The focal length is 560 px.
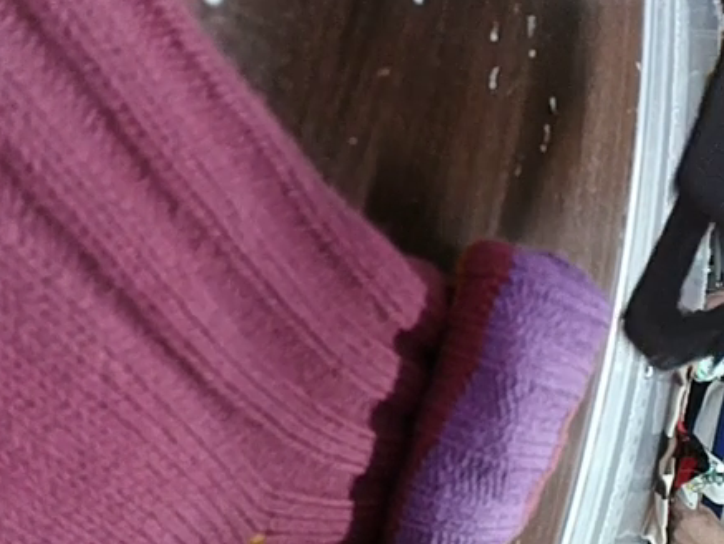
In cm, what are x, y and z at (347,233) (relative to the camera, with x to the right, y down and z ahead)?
(-0.2, -0.5, 6.9)

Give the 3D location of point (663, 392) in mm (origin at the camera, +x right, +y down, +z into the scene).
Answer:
(230, 91, 376)

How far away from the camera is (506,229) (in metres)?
0.120

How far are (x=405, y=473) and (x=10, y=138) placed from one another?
6.5 centimetres

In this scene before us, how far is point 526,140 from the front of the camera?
12.5 cm

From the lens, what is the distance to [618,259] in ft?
0.702

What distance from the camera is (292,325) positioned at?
6.3cm

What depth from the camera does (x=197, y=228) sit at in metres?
0.053

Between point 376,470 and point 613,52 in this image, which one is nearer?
point 376,470

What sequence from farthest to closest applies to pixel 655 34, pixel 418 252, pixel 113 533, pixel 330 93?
pixel 655 34, pixel 418 252, pixel 330 93, pixel 113 533

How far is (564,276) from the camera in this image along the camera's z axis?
7.7cm

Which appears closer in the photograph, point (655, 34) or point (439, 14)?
point (439, 14)

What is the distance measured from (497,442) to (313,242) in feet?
0.122

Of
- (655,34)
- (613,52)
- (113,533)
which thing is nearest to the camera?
(113,533)

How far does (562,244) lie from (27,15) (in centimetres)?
14.5

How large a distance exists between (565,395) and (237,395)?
50 mm

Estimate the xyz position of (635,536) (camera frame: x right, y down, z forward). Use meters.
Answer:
(0.226, 0.222, 0.391)

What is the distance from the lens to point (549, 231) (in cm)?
14.3

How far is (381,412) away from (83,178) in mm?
52

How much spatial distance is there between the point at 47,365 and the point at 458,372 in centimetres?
5.4

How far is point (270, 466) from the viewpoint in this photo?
0.205ft

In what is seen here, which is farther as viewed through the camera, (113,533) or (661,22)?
(661,22)

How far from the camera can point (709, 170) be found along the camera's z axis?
0.061 metres
